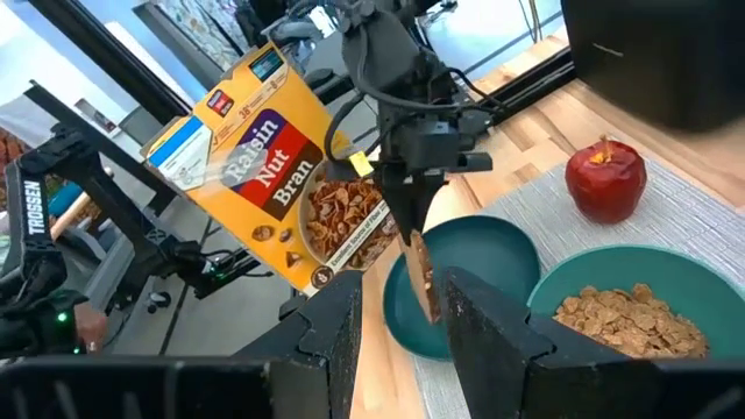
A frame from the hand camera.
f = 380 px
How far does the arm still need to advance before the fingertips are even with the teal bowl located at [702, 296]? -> 6.1 inches
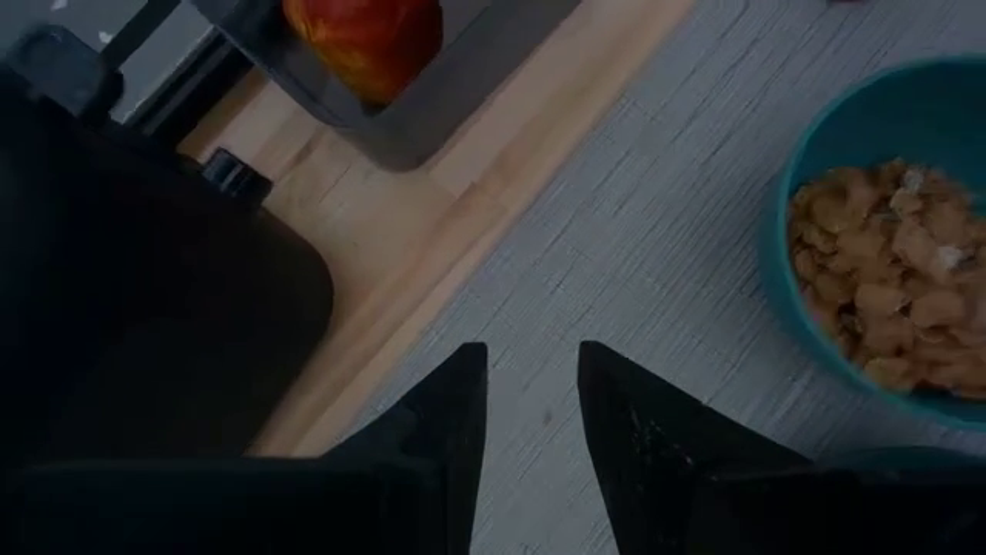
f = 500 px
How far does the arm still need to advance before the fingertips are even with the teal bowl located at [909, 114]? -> 5.4 inches
